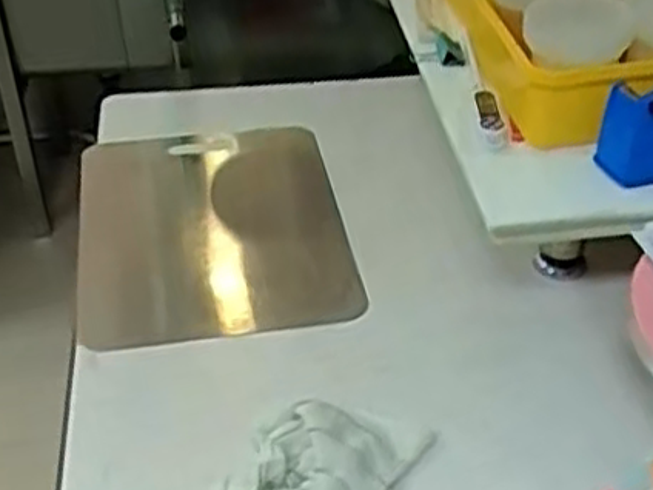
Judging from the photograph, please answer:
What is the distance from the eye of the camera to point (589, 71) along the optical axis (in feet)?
3.073

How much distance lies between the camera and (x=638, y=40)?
1.012 m

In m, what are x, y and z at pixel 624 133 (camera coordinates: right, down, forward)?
(0.283, -0.106, 0.941)

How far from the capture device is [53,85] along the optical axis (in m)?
2.505

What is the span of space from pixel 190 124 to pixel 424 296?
0.592m

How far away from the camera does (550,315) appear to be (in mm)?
1023

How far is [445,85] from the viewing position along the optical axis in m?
1.148

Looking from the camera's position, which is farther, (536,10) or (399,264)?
(399,264)

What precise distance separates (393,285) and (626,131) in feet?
0.929

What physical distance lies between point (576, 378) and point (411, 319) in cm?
17.6

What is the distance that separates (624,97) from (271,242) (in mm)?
458

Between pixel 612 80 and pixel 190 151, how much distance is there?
593 millimetres

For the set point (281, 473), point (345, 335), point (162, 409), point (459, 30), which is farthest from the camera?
point (459, 30)

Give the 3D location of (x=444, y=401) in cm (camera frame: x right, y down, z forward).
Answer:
(11.2, 14.9, 94.4)

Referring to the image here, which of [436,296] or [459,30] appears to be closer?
[436,296]

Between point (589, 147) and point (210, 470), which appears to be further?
point (589, 147)

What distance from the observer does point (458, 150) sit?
108.1 cm

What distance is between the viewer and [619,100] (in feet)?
3.044

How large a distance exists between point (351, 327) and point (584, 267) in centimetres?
26.7

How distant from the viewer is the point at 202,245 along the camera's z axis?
3.701 feet

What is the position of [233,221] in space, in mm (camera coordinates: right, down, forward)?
(-112, -29, 1204)

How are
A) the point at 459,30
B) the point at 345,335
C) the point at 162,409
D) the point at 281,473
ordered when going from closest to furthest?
the point at 281,473
the point at 162,409
the point at 345,335
the point at 459,30

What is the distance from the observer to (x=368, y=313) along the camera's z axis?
102.5 centimetres
